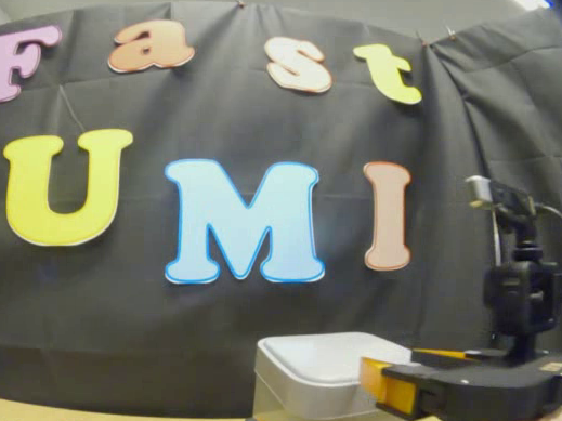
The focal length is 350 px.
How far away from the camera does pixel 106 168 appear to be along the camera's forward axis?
74.7 cm

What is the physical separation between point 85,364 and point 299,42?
120.3 cm

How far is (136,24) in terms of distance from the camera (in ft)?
2.881

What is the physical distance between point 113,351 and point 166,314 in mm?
164

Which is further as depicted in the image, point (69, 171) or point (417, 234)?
point (417, 234)

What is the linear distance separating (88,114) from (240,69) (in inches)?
17.17

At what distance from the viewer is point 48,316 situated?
2.062 ft

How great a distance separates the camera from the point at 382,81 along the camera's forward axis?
3.282 feet

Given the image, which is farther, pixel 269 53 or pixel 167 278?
pixel 269 53

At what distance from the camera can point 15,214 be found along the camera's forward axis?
0.644 metres

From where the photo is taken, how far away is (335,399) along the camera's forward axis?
34.3 centimetres

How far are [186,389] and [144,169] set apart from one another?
0.619m

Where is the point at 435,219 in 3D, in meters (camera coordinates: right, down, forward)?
(0.475, 0.003, 0.982)

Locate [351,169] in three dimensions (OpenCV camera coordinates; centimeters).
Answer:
(19.2, -12.7, 91.4)

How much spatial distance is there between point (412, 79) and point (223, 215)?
2.810ft

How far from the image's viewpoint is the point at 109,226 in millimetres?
722

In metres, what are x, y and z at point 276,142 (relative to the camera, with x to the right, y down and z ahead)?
(-0.002, -0.199, 0.888)

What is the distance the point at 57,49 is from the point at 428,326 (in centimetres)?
140.3

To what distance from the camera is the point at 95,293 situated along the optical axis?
2.227 ft

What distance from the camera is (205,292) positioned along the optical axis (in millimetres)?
761
